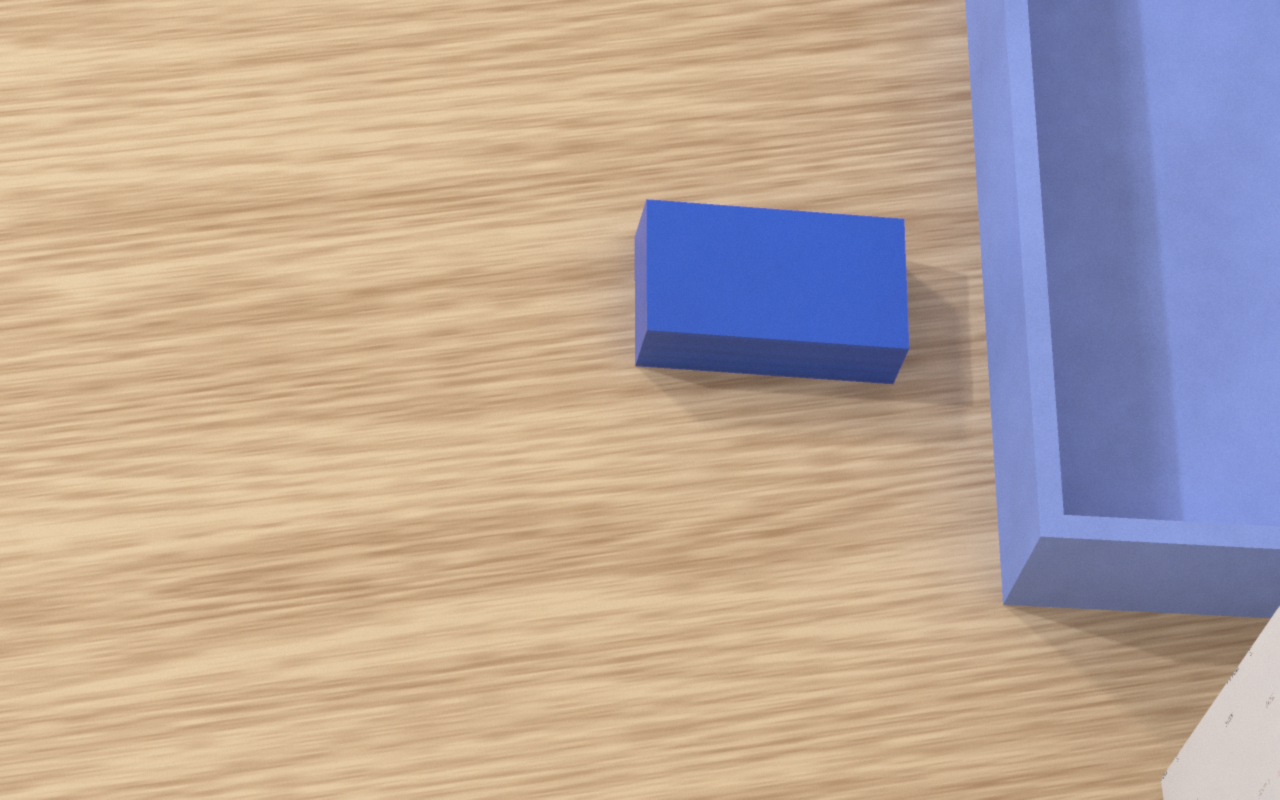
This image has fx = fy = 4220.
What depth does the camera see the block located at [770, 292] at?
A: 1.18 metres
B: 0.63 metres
A

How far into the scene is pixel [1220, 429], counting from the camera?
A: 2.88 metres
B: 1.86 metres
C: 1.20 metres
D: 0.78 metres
C

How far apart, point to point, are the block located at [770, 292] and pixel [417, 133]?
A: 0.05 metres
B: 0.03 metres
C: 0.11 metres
C

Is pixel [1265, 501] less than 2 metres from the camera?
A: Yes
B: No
A

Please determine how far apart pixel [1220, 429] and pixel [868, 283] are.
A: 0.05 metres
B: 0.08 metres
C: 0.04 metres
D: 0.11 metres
D

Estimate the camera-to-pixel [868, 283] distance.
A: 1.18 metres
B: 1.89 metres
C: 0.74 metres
A

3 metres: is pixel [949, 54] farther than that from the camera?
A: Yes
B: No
B

